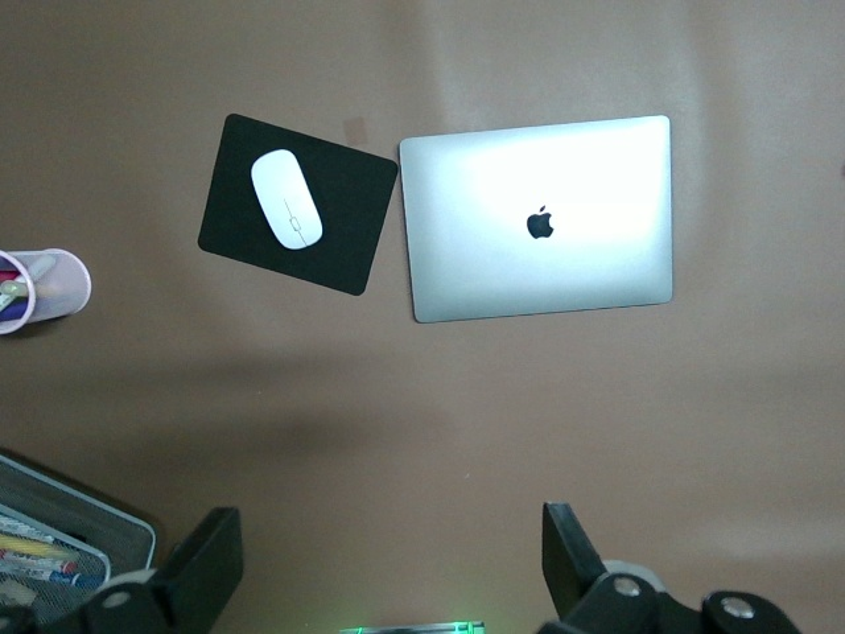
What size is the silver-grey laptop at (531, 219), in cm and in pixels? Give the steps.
Real size: about 30.2 cm
Edge pixels: (407, 230), (670, 208)
Size in the image = sqrt((670 - 407)^2 + (230 - 208)^2) = 264 px
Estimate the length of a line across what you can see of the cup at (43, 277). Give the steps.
Real size: about 8.0 cm
Edge pixels: (42, 250), (46, 319)
Size in the image = sqrt((46 - 42)^2 + (319 - 250)^2) = 69 px
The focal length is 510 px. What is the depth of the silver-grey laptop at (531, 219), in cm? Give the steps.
Distance = focal length * real size / size in the image = 510 * 30.2 / 264 = 58.3 cm
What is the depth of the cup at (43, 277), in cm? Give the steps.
Distance = focal length * real size / size in the image = 510 * 8.0 / 69 = 59.1 cm
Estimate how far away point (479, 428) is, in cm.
63.5
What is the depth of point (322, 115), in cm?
58.1
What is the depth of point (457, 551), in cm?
66.3
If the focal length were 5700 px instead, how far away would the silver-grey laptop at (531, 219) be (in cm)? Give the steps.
Distance = focal length * real size / size in the image = 5700 * 30.2 / 264 = 652.0 cm
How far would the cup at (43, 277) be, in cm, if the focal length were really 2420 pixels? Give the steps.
Distance = focal length * real size / size in the image = 2420 * 8.0 / 69 = 280.6 cm
